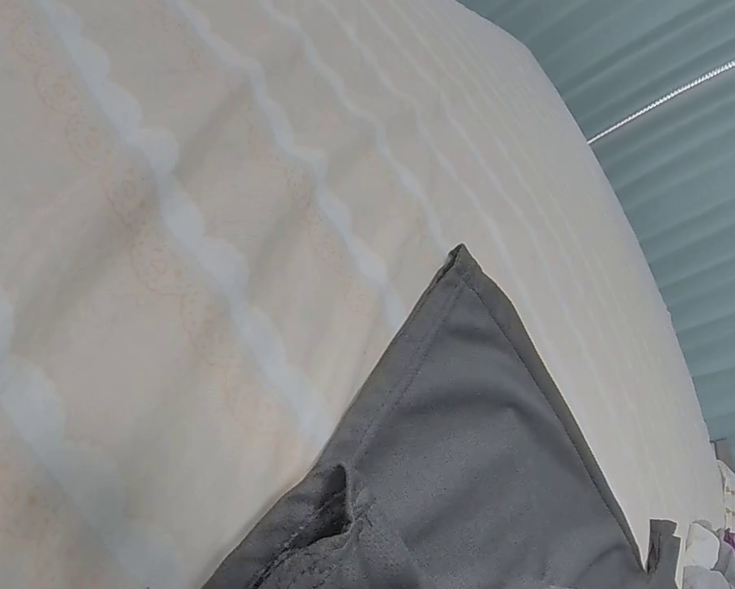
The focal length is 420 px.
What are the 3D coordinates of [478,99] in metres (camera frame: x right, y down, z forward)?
(0.131, -0.238, 0.493)

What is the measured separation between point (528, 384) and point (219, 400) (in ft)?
0.684

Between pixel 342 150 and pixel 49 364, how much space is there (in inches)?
7.33

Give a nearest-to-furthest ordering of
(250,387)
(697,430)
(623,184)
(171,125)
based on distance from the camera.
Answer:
(250,387) → (171,125) → (697,430) → (623,184)

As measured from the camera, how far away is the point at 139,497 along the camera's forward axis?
3.90 inches

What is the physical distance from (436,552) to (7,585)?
158 mm

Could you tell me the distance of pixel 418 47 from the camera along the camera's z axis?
16.97 inches

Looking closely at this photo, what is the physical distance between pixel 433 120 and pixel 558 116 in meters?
0.793

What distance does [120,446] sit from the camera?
4.02 inches

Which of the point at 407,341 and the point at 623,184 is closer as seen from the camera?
the point at 407,341

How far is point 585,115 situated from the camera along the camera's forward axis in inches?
56.33

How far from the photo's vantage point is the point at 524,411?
24.8cm

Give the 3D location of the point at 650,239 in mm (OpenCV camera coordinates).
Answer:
(1045, -250, 1426)

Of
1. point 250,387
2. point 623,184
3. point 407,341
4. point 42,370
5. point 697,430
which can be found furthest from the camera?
point 623,184

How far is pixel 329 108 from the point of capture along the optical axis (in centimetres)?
25.0

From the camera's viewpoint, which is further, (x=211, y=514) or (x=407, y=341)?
(x=407, y=341)

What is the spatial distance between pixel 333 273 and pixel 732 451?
2.161 metres

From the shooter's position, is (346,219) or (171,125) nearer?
(171,125)

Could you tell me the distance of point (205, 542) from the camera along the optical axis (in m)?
0.105

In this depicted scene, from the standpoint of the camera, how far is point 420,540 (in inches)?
6.07

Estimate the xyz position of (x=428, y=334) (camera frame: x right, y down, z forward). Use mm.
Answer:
(31, 20, 215)

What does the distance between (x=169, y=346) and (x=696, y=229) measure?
1.752 meters

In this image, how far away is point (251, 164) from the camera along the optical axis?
7.25 inches
